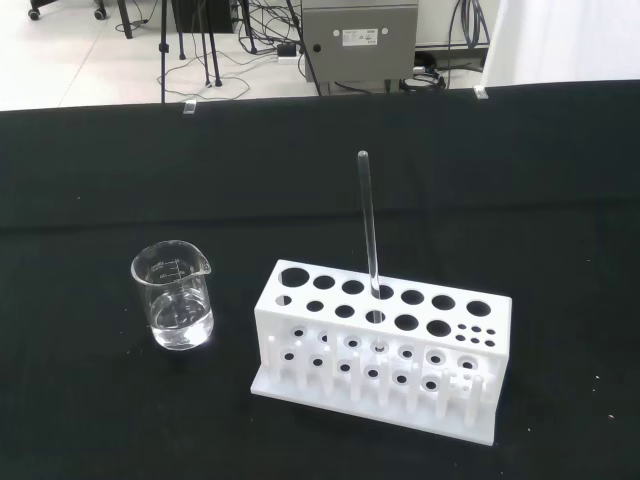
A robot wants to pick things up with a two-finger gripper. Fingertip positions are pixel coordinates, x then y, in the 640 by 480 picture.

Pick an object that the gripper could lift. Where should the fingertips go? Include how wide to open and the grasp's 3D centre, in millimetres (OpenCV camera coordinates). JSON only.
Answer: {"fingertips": [[128, 294], [217, 270]], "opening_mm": 90, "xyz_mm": [-151, 42, 619]}

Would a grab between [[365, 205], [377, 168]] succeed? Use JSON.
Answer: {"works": true}

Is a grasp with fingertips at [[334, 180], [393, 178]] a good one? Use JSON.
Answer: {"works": true}

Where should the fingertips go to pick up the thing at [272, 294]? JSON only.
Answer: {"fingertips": [[351, 168], [389, 196]]}

